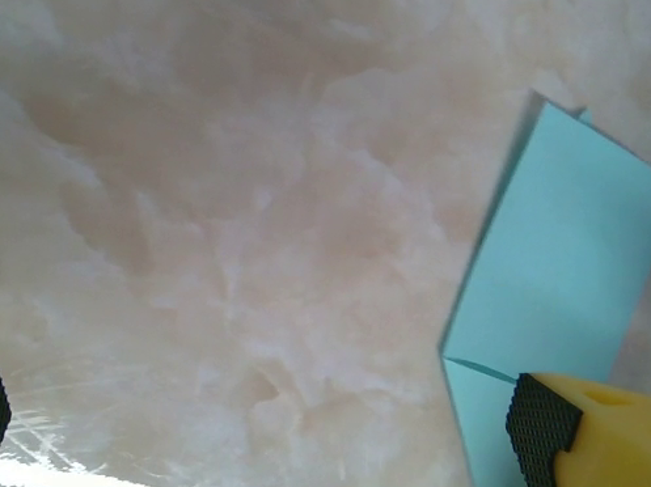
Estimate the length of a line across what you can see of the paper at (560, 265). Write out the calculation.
Real size ≈ 14.5 cm
Opposite edges: (474, 483), (611, 140)
Size in pixels = sqrt((611 - 474)^2 + (483 - 140)^2) = 369 px
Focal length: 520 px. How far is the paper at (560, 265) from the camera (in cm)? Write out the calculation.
Distance = focal length * real size / size in pixels = 520 * 14.5 / 369 = 20.4 cm
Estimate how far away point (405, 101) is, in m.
0.16
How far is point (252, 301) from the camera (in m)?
0.15
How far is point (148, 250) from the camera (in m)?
0.13
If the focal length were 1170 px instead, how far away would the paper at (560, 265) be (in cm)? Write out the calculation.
Distance = focal length * real size / size in pixels = 1170 * 14.5 / 369 = 46.0 cm
